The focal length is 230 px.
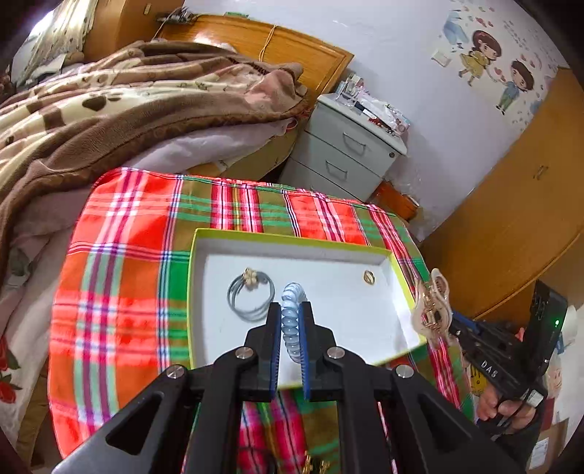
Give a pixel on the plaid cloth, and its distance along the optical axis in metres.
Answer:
(120, 291), 0.164 metres

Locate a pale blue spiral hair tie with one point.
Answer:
[292,321]

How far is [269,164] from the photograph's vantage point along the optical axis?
0.80 m

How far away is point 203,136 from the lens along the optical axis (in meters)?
0.41

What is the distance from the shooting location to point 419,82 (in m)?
0.81

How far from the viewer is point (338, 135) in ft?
2.54

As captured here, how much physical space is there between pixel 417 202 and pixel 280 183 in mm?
851

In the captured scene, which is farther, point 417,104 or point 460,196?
point 460,196

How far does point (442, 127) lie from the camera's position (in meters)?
0.90

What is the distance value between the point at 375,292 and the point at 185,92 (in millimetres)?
573

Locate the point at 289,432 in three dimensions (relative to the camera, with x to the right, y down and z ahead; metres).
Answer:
(0.001, 0.162, 0.153)

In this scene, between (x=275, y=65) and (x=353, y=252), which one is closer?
(x=353, y=252)

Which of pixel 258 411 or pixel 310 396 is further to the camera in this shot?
pixel 258 411

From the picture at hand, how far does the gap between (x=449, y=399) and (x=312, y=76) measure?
4.400 feet

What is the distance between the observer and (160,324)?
167mm

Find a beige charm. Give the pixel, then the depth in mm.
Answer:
(250, 277), 221 mm

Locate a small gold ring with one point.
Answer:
(369, 277)

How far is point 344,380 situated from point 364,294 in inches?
9.46

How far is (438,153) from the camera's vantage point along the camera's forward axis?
100.4cm

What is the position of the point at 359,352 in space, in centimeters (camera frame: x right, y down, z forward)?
(8.1, 11.6, 23.0)

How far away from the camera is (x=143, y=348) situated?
14.8cm

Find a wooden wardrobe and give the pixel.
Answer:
(511, 218)
